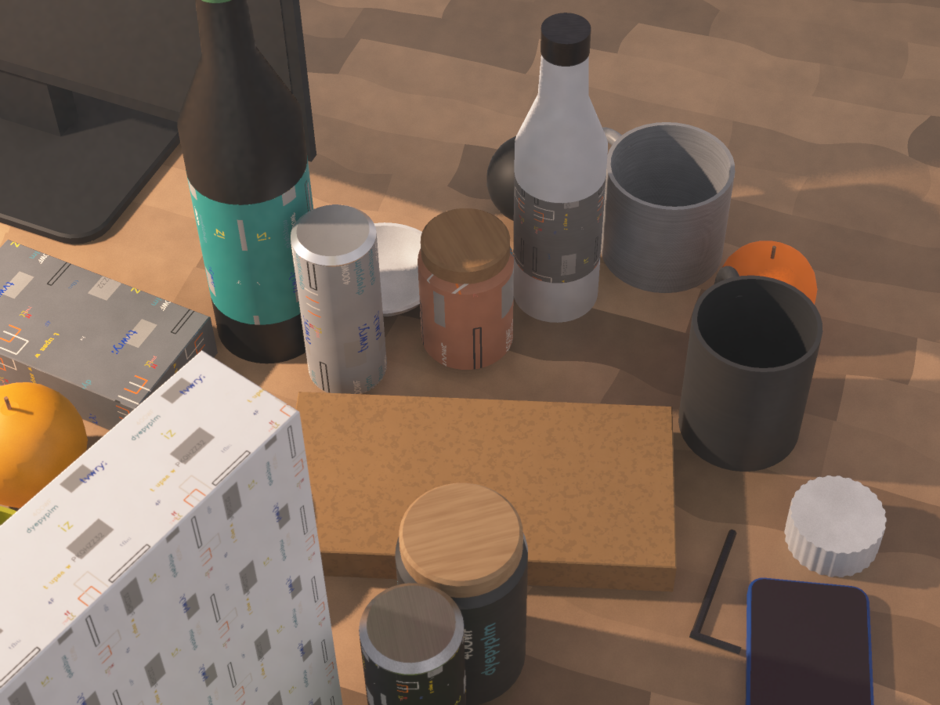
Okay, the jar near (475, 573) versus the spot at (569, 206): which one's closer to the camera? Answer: jar near (475, 573)
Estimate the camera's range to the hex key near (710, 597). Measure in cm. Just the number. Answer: 97.4
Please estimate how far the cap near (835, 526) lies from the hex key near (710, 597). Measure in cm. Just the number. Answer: 8.8
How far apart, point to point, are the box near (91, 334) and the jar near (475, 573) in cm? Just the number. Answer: 36.7
